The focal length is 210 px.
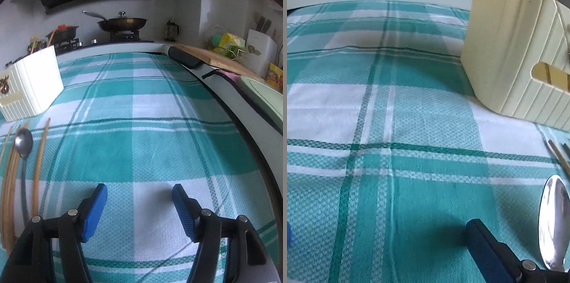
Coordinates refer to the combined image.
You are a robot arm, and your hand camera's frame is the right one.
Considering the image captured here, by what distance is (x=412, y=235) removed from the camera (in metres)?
0.11

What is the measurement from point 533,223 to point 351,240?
0.12m

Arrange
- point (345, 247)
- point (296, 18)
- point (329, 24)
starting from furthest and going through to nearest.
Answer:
point (296, 18) → point (329, 24) → point (345, 247)

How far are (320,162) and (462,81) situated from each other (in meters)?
0.17

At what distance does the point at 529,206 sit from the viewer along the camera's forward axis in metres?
0.14

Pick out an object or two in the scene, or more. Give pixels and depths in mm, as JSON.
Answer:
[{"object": "cream holder", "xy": [535, 52], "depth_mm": 146}]

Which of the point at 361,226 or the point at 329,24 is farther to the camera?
the point at 329,24

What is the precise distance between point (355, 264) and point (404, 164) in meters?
0.07

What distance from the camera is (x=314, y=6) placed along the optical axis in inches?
16.72

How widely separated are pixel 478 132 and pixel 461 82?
75mm

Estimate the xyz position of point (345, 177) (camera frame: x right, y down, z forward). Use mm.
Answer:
(-52, 22, 121)

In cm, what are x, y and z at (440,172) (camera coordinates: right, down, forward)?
(0.8, 2.1, 13.9)

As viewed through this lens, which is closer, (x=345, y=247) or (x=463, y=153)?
(x=345, y=247)

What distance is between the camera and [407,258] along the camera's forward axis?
0.318 feet

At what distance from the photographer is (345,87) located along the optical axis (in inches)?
7.18

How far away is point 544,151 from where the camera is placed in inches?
7.08

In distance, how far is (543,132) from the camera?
20.0 centimetres

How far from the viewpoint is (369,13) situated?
386 millimetres
